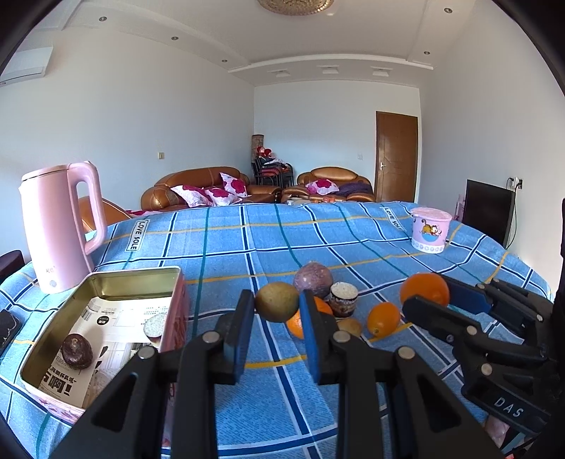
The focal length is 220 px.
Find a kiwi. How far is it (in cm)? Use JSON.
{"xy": [277, 298], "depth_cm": 11.8}
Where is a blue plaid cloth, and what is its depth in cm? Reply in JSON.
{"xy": [226, 250], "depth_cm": 38.1}
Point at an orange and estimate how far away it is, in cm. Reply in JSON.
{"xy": [430, 286], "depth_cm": 10.9}
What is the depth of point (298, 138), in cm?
410.1
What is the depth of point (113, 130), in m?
1.62
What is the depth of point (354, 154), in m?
3.83
